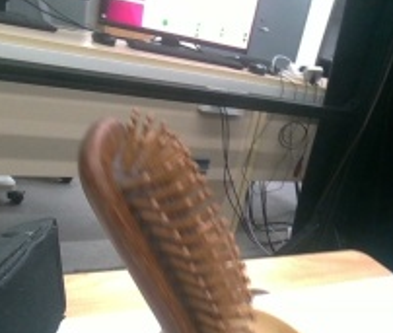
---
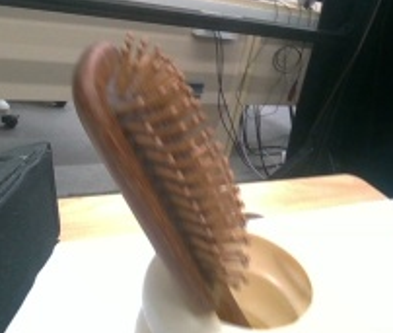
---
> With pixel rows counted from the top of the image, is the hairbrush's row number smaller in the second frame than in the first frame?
Yes.
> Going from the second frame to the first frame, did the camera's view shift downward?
No.
